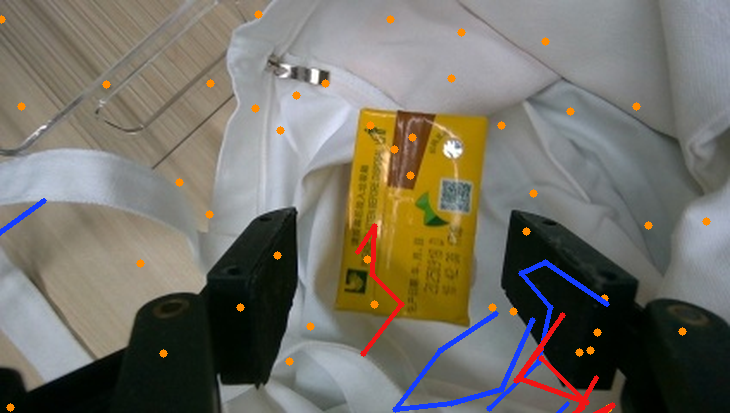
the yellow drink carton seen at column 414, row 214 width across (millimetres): 38
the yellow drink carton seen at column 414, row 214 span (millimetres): 60
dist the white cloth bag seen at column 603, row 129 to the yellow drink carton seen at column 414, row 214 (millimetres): 145
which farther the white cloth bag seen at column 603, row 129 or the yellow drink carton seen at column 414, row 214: white cloth bag
